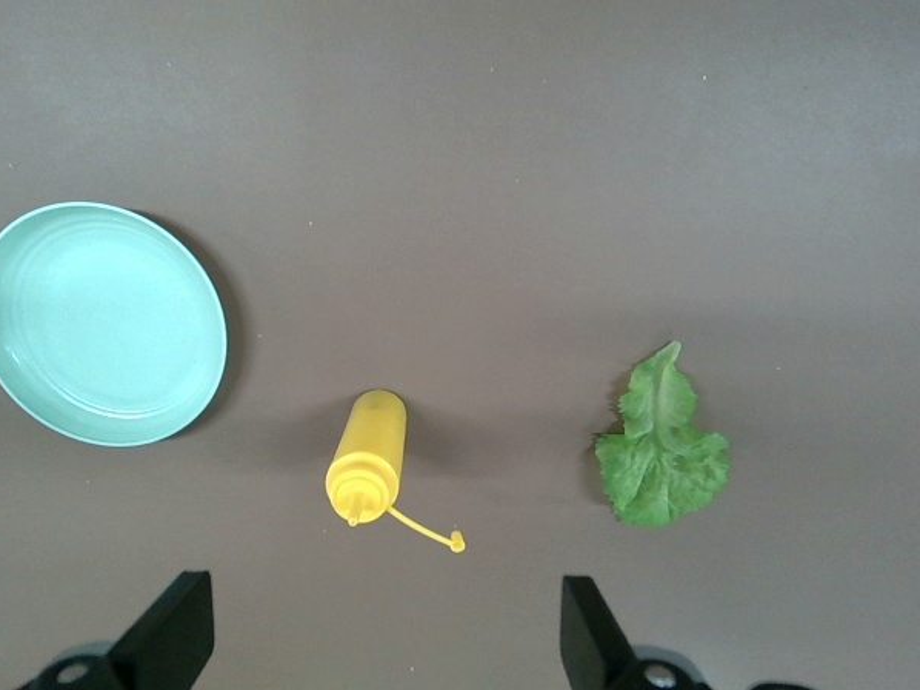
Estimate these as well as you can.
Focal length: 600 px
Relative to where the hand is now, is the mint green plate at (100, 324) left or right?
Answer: Left.
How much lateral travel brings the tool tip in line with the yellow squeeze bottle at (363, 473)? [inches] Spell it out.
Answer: Left one inch.
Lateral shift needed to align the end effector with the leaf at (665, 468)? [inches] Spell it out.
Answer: Right nine inches.
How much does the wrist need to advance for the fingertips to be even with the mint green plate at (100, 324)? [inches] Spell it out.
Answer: Thirteen inches.
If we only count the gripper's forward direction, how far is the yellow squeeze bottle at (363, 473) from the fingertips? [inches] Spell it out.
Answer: Eight inches.
